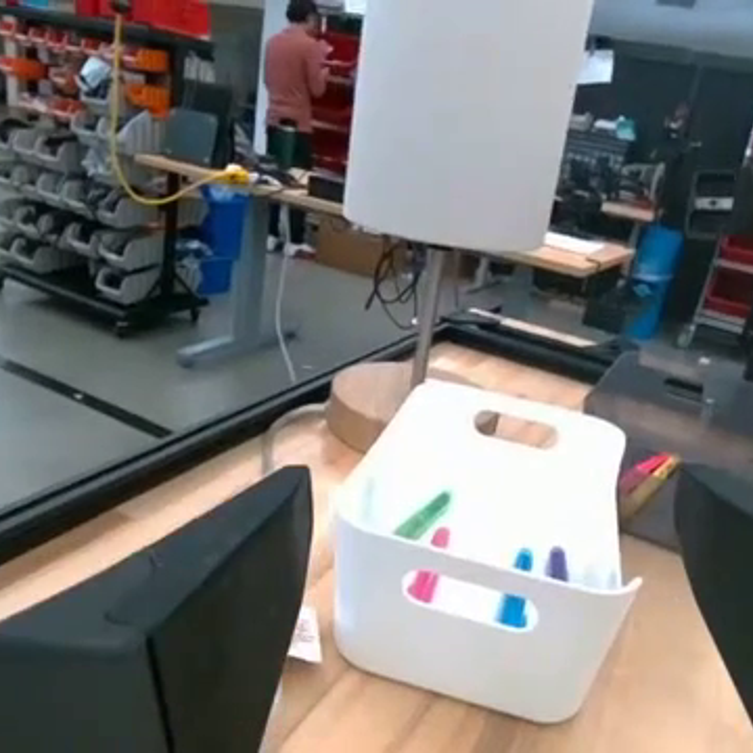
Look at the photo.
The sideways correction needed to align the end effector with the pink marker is 18 millimeters to the left.
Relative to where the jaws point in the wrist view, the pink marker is 136 millimeters down.
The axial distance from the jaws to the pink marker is 155 millimeters.
